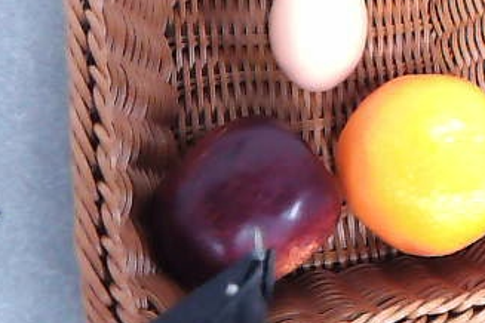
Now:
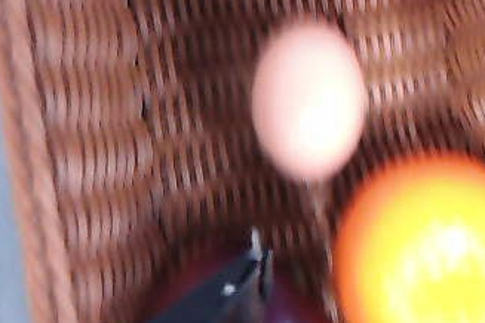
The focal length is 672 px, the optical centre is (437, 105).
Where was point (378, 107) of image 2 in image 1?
[372, 53]
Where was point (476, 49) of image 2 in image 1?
[457, 7]
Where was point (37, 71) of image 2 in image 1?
out of view
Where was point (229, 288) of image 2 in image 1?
on the gripper
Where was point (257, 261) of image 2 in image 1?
on the gripper
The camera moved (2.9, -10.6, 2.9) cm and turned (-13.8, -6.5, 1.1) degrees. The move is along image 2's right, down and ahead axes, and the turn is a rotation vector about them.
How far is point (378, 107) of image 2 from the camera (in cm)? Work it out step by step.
In image 1: (372, 53)
Lens distortion: small
Corrected for the turn = (372, 53) rotated by (13.8, 6.5, -1.1) degrees = (445, -115)
Shift in y = -115 − 107 = -222 px
Pixels from centre = -115 − 105 = -220 px
Depth = (focal length × move down − pixels from centre × move ahead) / shift = (672 × (-10.6) − (-220) × 2.9) / (-222) = (-7123.2 − (-638)) / (-222) = -6485.2 / (-222) = 29.2 cm
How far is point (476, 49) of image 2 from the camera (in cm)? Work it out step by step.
In image 1: (457, 7)
Lens distortion: small
Corrected for the turn = (457, 7) rotated by (13.8, 6.5, -1.1) degrees = (535, -171)
Shift in y = -171 − 49 = -220 px
Pixels from centre = -171 − 105 = -276 px
Depth = (focal length × move down − pixels from centre × move ahead) / shift = (672 × (-10.6) − (-276) × 2.9) / (-220) = (-7123.2 − (-800.4)) / (-220) = -6322.8 / (-220) = 28.7 cm
